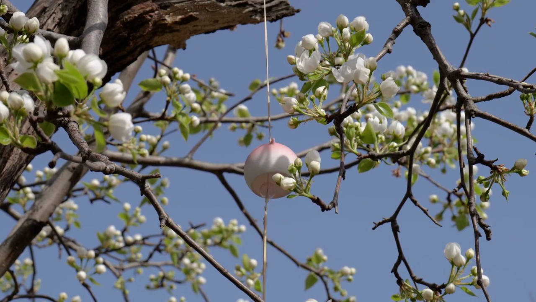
Estimate how far from the lens the pink and white ornament at column 267, row 168 is. Give it in mm. Just the number.
718
Which is closest to the camera between the spot at column 315, row 114 and the green young leaf at column 73, row 80?
green young leaf at column 73, row 80
Is it the spot at column 135, row 14 or the spot at column 256, row 168 that's closer to the camera?
spot at column 256, row 168
So how far away from us is the spot at column 24, row 74 in this picture, in mm? Just the number.
556
